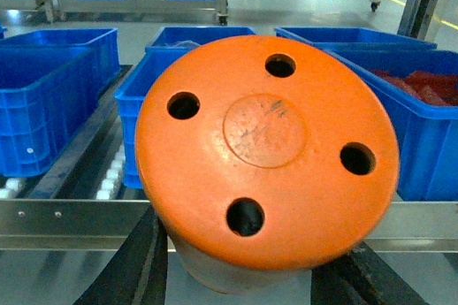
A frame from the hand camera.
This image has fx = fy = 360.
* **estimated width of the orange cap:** 2.0 in
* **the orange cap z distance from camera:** 2.6 in
